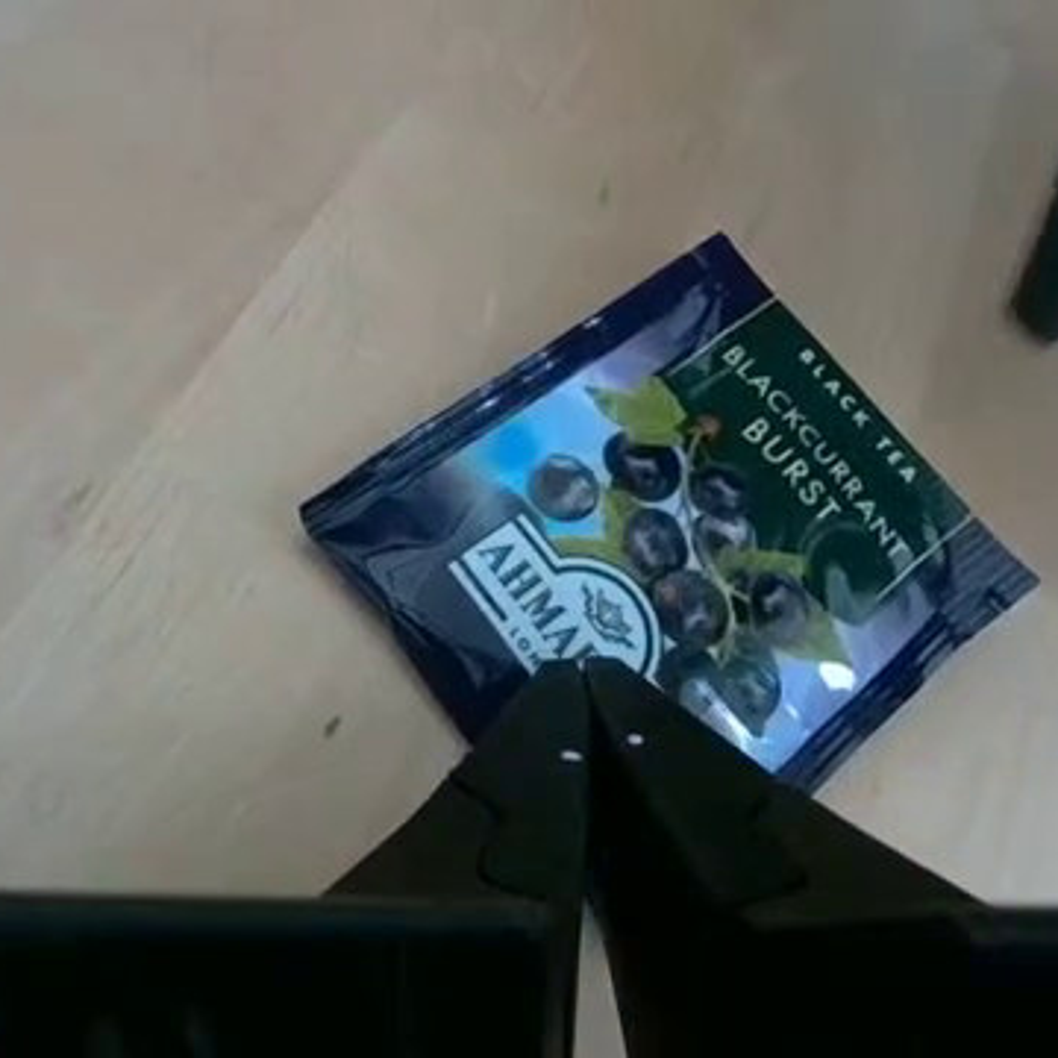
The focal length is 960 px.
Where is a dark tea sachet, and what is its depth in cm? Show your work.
Pixel: (665, 509)
Edge pixels: (499, 380), (843, 758)
Span in pixels = √((843 − 499)² + (758 − 380)²) = 511 px
Real span ≈ 6.0 cm
Distance = focal length × real span / span in pixels = 960 × 6.0 / 511 = 11.3 cm
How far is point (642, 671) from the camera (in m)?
0.11
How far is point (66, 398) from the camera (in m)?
0.11
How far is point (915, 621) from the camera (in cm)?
11.8
